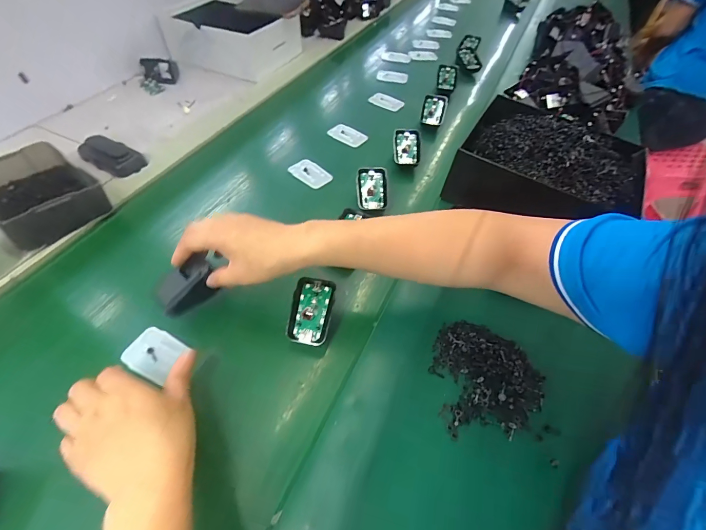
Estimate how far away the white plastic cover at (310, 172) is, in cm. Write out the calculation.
Edge pixels: (294, 164), (326, 184)
Physical size ≈ 6.2 cm
Apparent size = √((326 − 294)² + (184 − 164)²) = 38 px
Focal length ≈ 340 px
Depth = focal length × physical size ÷ apparent size = 340 × 6.2 ÷ 38 = 55.5 cm
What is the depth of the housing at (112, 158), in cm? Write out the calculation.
Edge pixels: (83, 142), (140, 170)
Physical size ≈ 10.0 cm
Apparent size = √((140 − 83)² + (170 − 142)²) = 64 px
Depth = focal length × physical size ÷ apparent size = 340 × 10.0 ÷ 64 = 53.1 cm
